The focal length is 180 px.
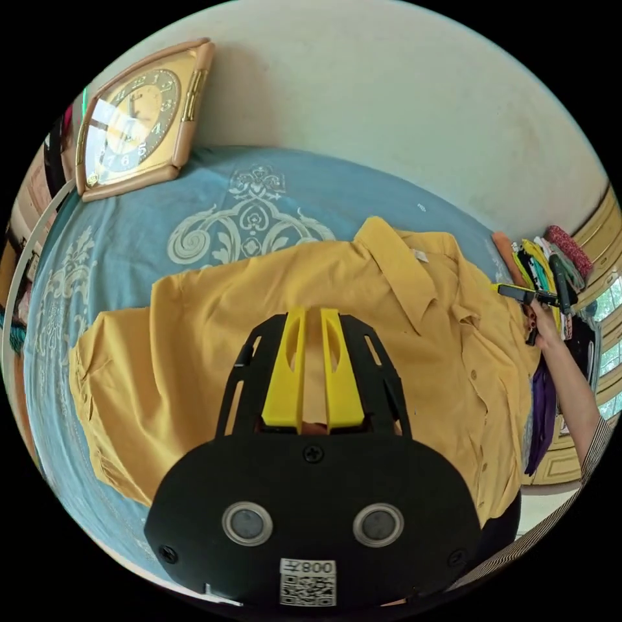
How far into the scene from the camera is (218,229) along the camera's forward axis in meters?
0.196

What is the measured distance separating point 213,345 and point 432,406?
0.798ft

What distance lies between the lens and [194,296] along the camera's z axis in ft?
0.485

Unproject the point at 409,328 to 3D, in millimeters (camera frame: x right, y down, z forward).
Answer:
(116, 14, 202)

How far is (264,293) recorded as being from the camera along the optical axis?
0.566 feet

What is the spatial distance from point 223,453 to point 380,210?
354 mm

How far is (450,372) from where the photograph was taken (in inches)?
7.56

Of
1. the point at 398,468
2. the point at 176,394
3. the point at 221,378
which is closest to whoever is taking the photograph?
the point at 398,468

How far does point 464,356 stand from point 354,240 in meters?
0.225

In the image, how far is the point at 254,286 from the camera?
17.0cm

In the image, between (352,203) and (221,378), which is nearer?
(221,378)

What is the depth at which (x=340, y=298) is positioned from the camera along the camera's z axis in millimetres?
191

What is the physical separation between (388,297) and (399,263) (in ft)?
0.141

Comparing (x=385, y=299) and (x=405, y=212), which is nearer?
(x=385, y=299)

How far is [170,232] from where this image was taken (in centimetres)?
18.0

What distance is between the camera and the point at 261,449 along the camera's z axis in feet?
0.154

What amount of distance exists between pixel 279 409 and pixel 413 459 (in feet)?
0.168

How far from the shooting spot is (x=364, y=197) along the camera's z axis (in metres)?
0.276

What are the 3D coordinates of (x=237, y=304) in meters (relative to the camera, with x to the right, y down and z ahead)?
(-0.070, -0.011, 0.159)

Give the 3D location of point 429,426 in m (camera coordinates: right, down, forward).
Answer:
(0.135, 0.127, 0.163)

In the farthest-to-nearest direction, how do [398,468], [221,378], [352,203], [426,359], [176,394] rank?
[352,203] > [426,359] > [221,378] > [176,394] > [398,468]

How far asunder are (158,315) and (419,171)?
1.983 feet
